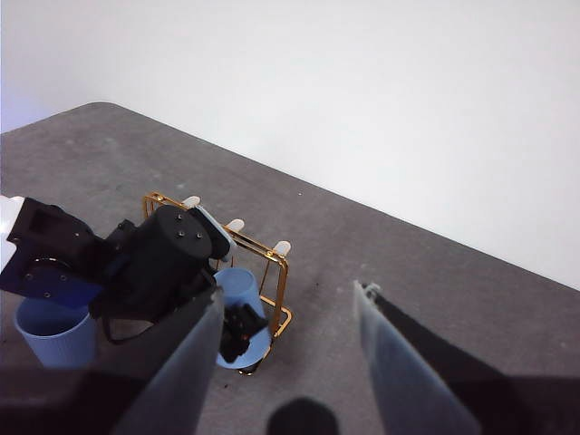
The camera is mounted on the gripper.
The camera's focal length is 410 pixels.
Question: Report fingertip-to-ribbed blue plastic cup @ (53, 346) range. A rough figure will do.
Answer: 44 centimetres

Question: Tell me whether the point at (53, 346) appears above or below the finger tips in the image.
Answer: below

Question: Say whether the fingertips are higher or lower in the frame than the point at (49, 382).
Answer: higher

